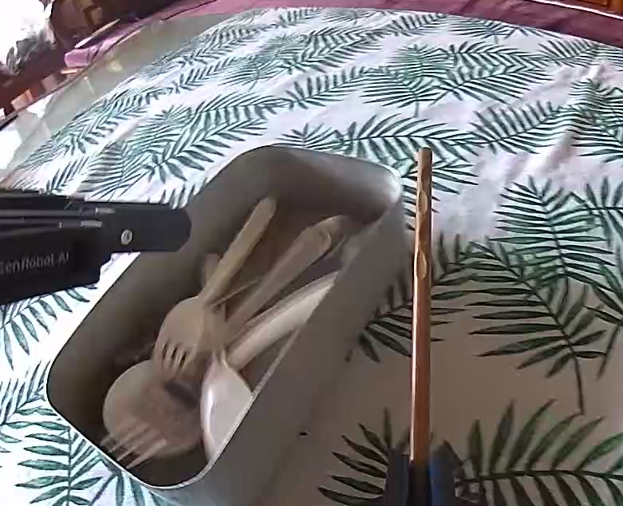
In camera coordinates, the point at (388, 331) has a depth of 26 centimetres.
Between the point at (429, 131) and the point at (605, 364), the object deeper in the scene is the point at (429, 131).
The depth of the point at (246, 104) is 51 centimetres.
